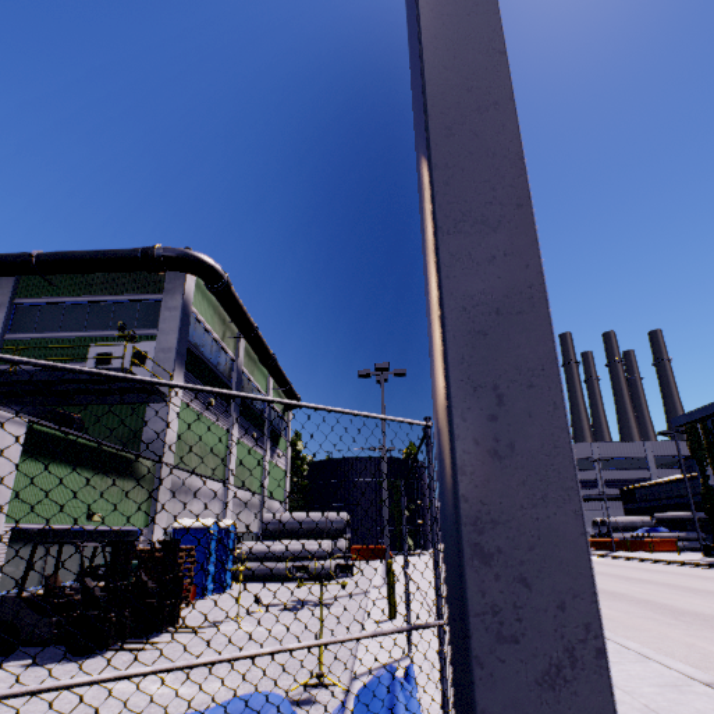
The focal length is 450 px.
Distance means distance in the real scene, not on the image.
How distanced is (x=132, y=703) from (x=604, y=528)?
60.1m

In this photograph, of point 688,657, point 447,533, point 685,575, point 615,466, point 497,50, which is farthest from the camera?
point 615,466

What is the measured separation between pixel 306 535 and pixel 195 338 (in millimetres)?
14835

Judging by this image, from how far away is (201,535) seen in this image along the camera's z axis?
17436mm

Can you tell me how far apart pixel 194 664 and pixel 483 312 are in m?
2.68

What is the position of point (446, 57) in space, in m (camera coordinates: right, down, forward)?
(0.18, -0.60, 0.94)

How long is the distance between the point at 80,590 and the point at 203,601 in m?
6.17

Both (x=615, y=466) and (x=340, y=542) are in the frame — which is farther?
(x=615, y=466)

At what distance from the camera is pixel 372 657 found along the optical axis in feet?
25.0

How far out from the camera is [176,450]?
1928 cm

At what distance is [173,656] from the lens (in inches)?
338

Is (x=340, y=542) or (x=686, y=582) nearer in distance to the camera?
(x=686, y=582)

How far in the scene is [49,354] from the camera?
19.9 m

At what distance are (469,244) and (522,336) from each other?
19 cm

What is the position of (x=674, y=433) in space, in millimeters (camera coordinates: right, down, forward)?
(26685, 6525, 36451)

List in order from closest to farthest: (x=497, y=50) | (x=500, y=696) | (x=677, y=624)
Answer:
1. (x=500, y=696)
2. (x=497, y=50)
3. (x=677, y=624)

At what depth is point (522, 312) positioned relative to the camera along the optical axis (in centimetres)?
72

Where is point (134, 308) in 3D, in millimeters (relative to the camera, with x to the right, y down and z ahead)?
(-10124, -2139, 20737)

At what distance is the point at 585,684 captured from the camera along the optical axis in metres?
0.52

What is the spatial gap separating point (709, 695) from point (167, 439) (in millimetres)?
17701

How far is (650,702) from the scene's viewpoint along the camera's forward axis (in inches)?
210

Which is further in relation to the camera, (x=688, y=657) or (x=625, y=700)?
(x=688, y=657)

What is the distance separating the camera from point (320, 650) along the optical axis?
684cm
